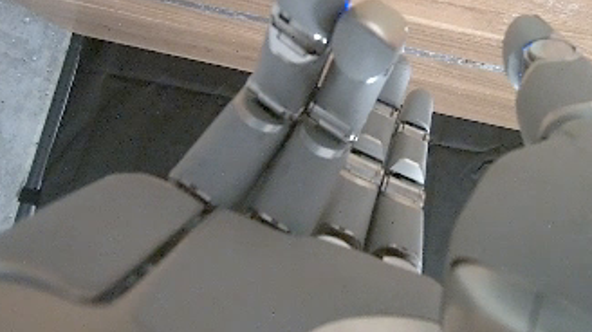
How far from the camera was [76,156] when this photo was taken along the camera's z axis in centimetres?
77.6

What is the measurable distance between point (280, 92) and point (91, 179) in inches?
29.12

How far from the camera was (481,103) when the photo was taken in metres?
0.542

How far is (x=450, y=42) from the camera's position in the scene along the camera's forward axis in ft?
1.242

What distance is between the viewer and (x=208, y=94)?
730 millimetres

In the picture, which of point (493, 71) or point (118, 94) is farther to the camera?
point (118, 94)

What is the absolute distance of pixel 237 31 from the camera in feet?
1.722

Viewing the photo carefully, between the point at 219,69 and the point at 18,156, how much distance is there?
35.1 cm

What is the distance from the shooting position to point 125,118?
76.1 cm

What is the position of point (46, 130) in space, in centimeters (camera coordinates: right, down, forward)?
(-42.1, -6.1, 79.1)

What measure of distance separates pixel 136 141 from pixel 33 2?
231 millimetres

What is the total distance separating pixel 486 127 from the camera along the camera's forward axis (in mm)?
645

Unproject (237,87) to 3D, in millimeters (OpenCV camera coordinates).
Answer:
(-94, -127, 717)

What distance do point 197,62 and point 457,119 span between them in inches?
18.07

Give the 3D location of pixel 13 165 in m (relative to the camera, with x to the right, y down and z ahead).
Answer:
(-0.450, -0.006, 0.761)

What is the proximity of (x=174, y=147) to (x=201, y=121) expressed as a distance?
60 millimetres

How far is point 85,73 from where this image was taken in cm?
78.4

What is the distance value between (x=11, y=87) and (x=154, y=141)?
21.5 cm

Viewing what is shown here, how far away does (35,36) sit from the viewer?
2.387ft
